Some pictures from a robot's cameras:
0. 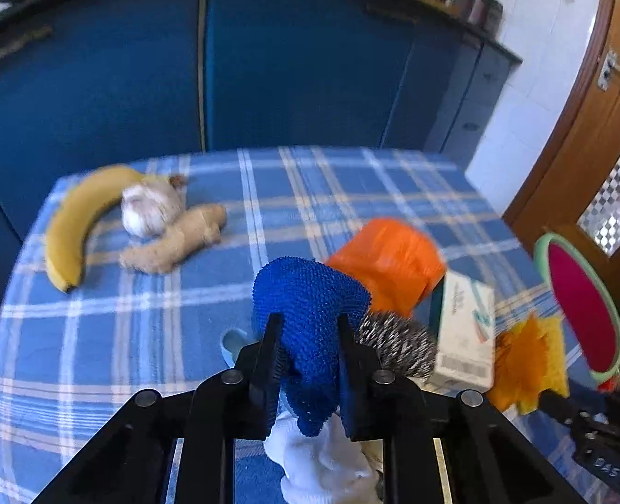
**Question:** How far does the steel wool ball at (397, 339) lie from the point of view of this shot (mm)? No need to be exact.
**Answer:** 147 mm

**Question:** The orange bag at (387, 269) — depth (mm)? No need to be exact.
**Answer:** 176 mm

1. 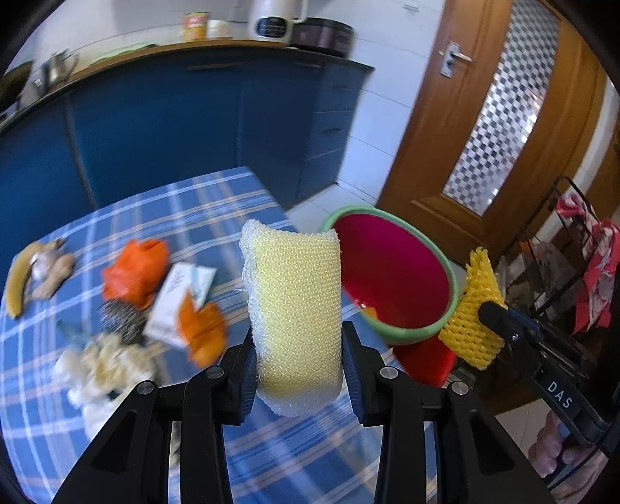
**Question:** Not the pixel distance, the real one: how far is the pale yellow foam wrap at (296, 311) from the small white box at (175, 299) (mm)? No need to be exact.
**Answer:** 173 mm

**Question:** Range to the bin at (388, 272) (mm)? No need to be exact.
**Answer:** 502 mm

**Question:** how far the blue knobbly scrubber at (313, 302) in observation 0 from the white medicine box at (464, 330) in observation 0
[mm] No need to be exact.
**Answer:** 130 mm

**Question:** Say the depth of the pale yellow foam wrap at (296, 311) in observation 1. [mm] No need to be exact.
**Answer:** 91 mm

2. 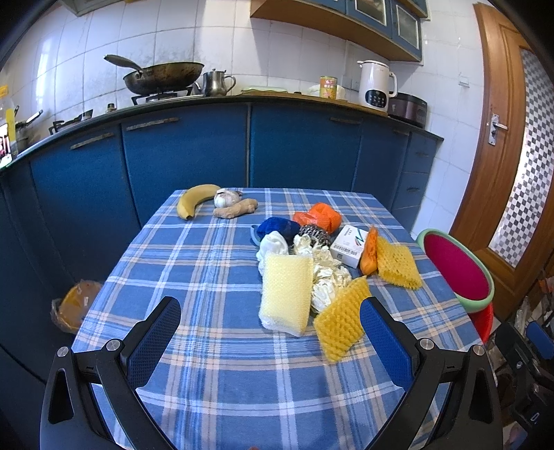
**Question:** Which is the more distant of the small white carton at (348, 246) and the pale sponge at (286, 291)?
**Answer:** the small white carton

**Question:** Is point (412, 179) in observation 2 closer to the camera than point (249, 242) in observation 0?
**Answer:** no

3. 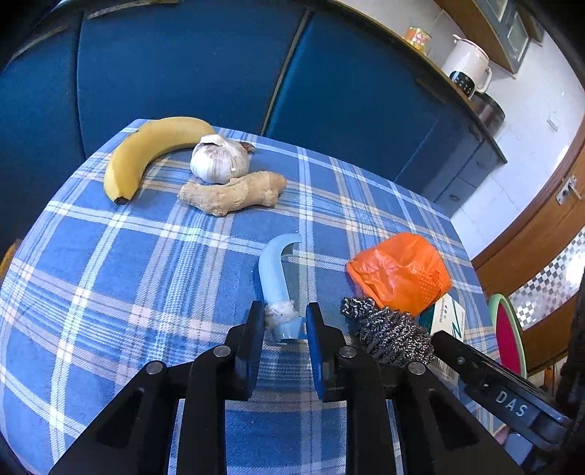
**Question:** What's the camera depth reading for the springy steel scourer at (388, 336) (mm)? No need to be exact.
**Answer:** 121 mm

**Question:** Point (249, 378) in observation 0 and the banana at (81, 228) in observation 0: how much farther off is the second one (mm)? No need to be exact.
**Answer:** 113 mm

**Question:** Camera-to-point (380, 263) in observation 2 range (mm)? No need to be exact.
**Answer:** 272 mm

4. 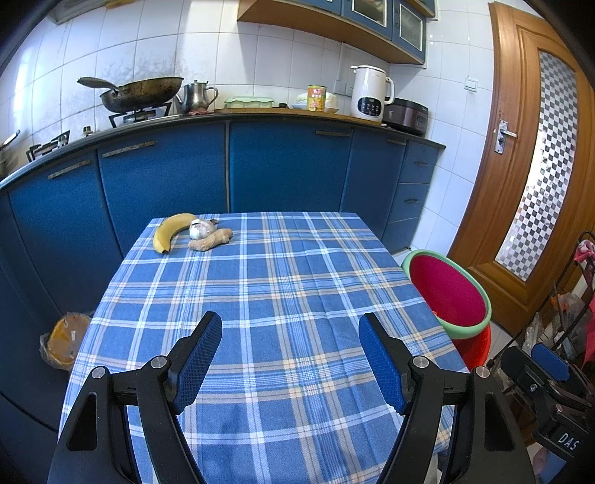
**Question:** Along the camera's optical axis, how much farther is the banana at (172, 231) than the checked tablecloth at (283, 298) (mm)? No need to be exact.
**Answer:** 101 mm

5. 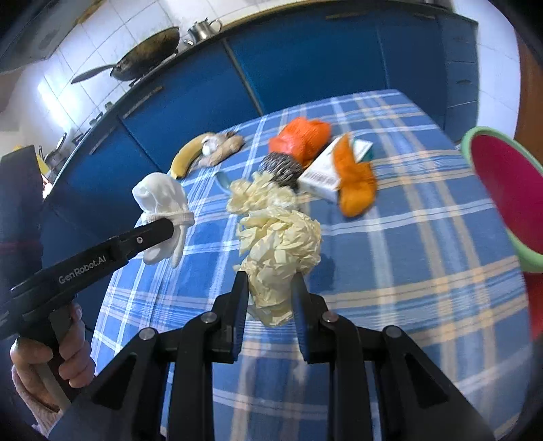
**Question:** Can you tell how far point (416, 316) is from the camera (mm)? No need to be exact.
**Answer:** 111 mm

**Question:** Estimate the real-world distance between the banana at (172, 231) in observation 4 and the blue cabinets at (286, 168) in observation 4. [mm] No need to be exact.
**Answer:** 435 mm

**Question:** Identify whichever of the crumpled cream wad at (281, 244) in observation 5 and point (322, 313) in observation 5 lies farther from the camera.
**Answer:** the crumpled cream wad at (281, 244) in observation 5

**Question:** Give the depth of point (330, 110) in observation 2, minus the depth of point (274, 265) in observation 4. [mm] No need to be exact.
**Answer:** 238 mm

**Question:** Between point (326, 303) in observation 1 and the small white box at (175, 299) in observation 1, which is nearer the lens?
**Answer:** point (326, 303) in observation 1

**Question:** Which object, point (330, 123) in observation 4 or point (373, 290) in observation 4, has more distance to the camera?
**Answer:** point (330, 123) in observation 4

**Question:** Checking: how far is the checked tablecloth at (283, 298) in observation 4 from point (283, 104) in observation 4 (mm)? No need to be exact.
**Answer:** 791 mm

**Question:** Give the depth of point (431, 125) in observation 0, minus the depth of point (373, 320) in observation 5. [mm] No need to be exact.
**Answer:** 662 mm

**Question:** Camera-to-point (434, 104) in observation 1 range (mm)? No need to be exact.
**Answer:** 734 mm

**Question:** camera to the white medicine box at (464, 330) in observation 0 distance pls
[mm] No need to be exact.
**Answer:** 175 mm

